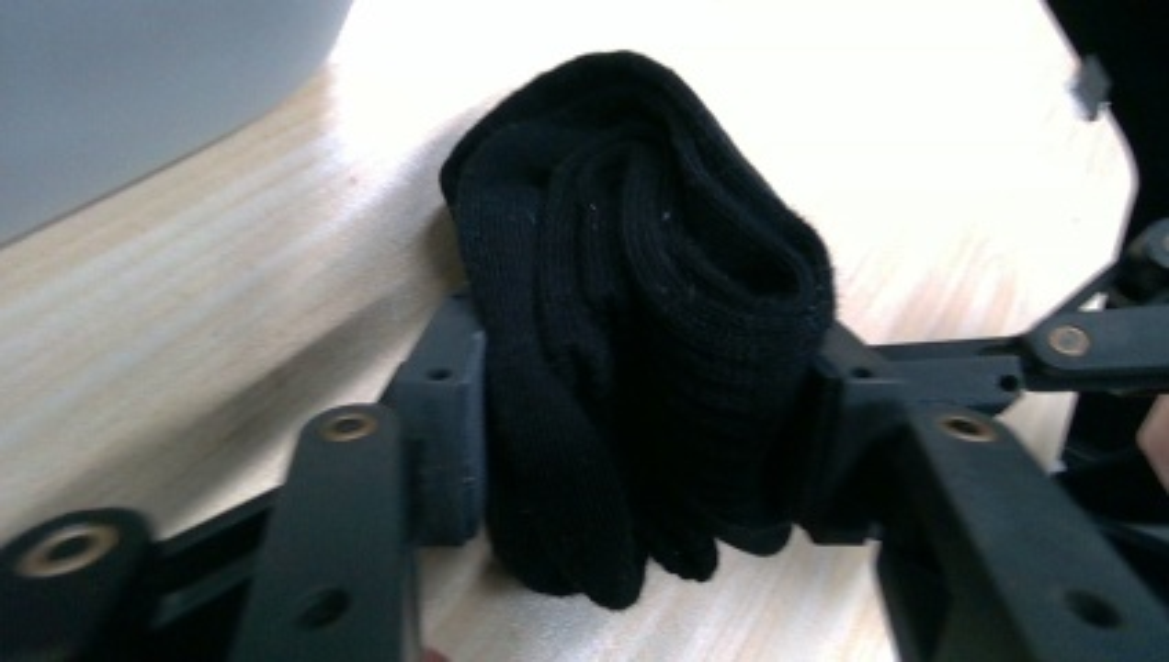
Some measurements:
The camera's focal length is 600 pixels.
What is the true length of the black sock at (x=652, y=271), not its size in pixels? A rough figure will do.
Roughly 83 millimetres at its longest.

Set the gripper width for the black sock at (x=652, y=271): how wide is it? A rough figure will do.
48 millimetres wide.

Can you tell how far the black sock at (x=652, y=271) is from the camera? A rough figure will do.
It's roughly 82 millimetres from the lens.

